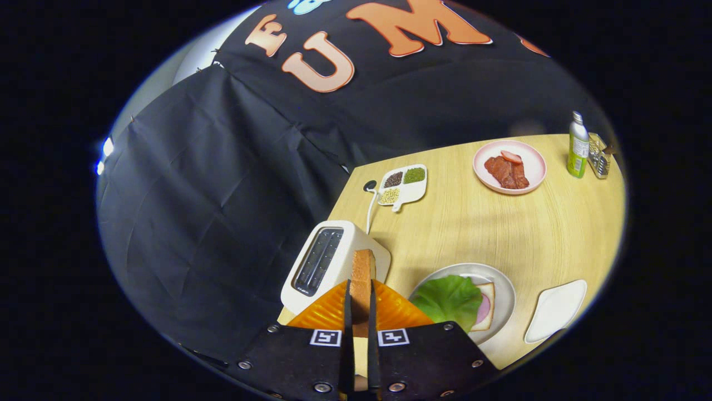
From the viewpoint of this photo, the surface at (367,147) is 919 mm away.
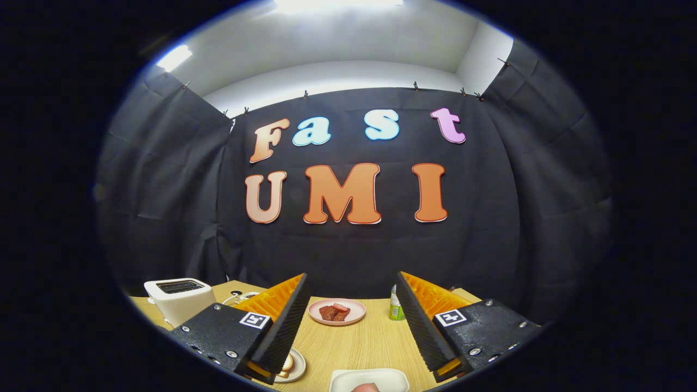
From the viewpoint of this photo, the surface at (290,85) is 1158 mm away.
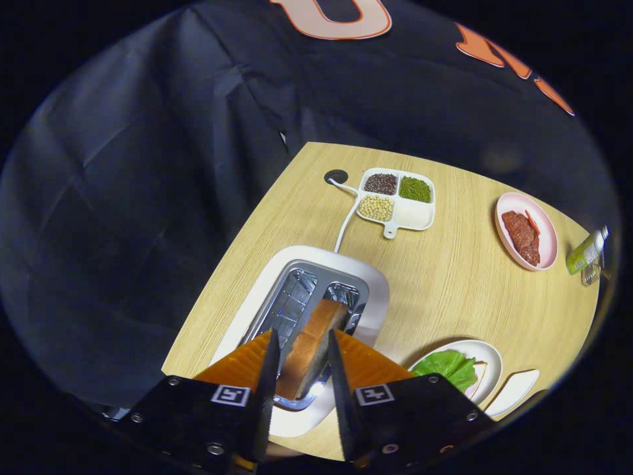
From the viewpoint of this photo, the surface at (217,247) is 816 mm away.
